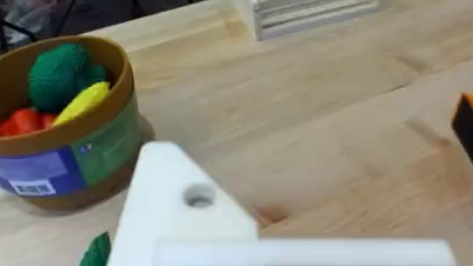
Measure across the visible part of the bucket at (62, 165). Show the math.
Actual size ~ 15.5 cm
Edge pixels: (24, 47), (77, 207)
Size in the image = sqrt((77 - 24)**2 + (207 - 47)**2) = 169 px
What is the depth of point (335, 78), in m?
0.476
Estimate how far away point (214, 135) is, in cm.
42.2
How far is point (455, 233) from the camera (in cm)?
31.7
